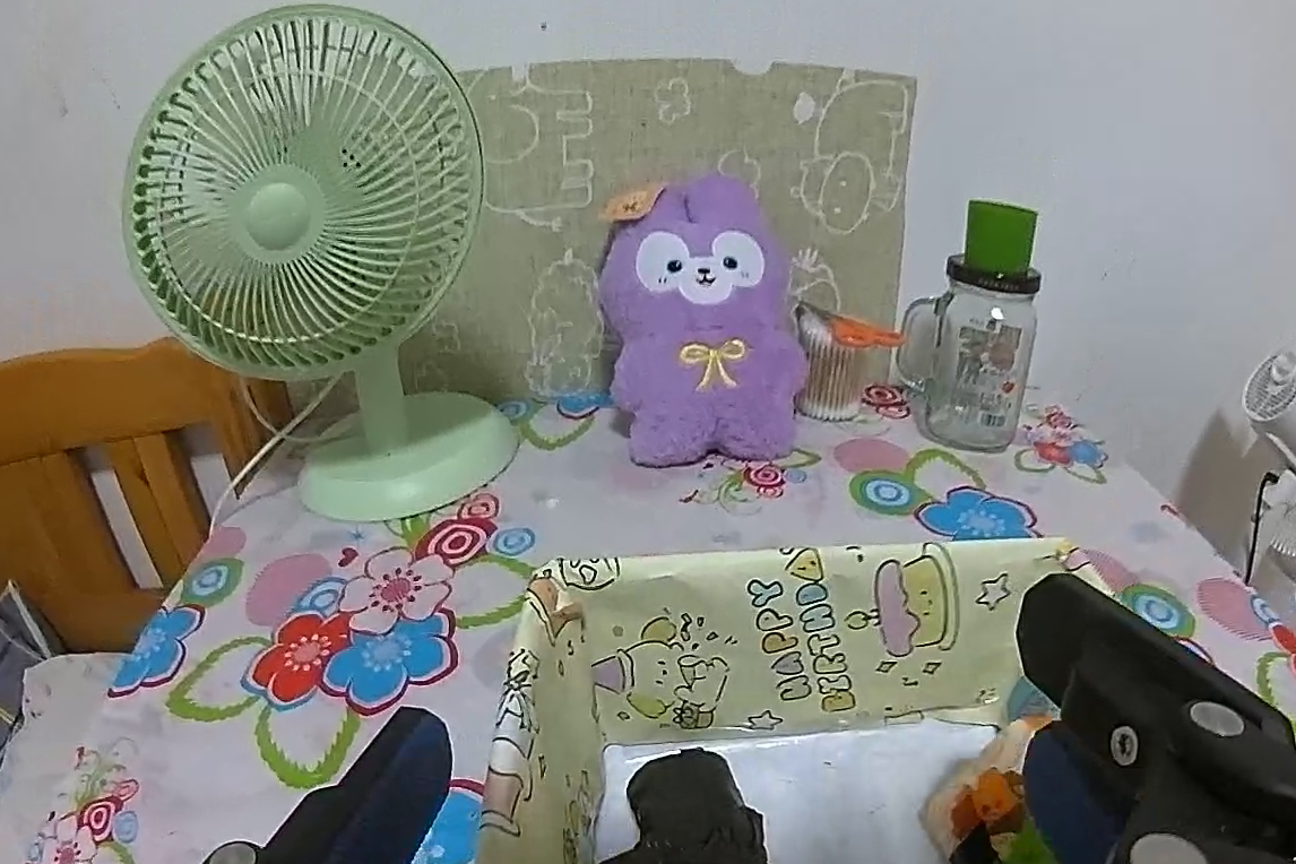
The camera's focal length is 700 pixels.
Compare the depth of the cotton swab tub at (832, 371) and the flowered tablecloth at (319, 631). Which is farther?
the cotton swab tub
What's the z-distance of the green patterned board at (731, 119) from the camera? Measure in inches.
19.1 in
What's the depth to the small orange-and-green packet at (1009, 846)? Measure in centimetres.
19.1 cm
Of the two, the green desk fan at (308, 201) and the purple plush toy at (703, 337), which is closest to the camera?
the green desk fan
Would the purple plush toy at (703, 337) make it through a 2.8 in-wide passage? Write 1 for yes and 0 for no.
0
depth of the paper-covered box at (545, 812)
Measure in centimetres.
16.6 cm
